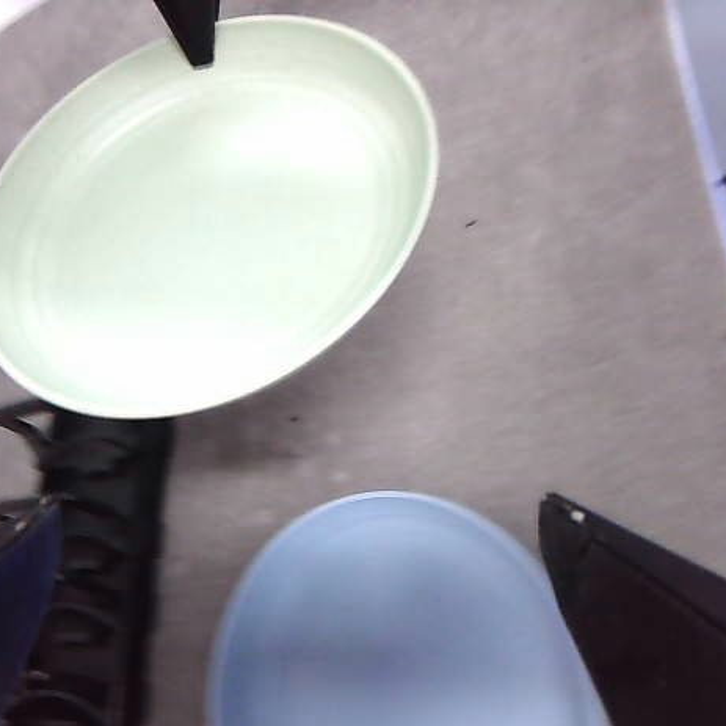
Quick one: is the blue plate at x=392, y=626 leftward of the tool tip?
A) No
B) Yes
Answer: A
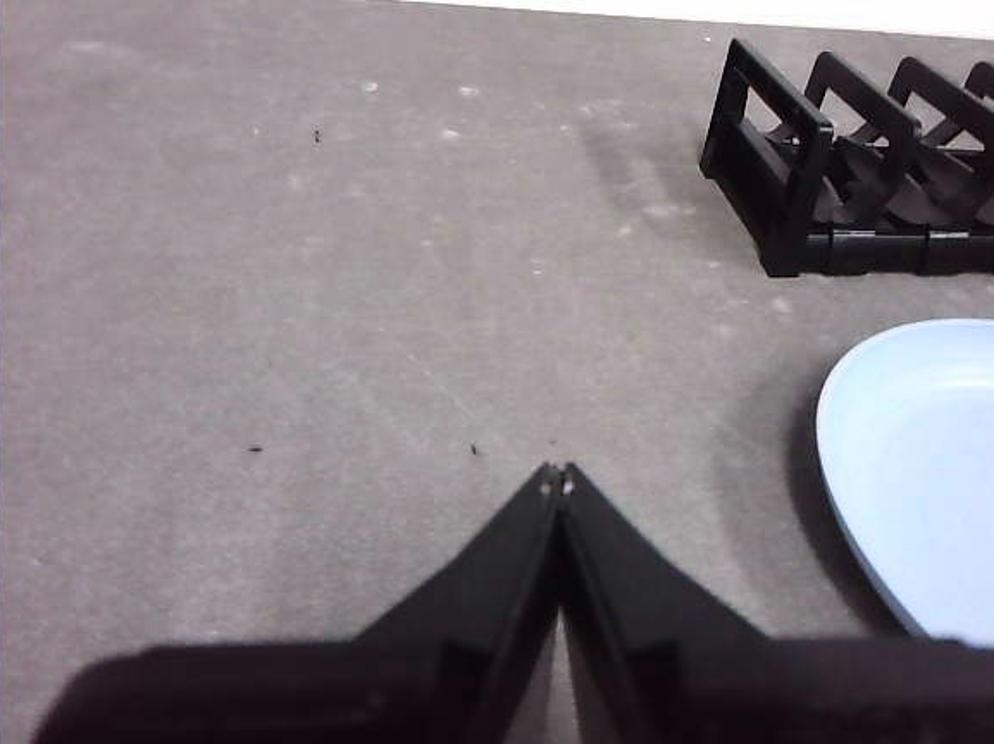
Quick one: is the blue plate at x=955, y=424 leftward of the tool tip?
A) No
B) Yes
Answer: A
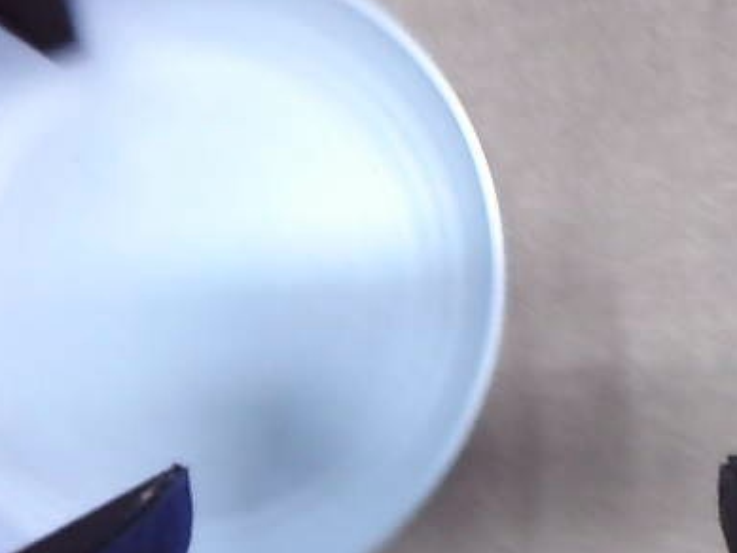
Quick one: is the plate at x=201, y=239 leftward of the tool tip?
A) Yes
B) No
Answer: A
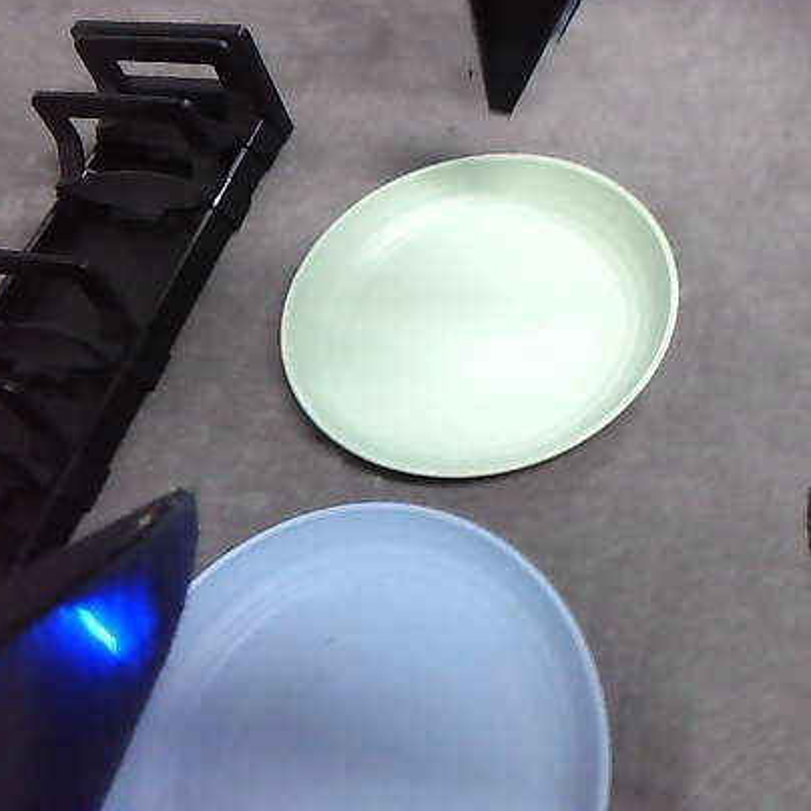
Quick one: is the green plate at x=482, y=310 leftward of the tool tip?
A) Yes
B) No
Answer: A
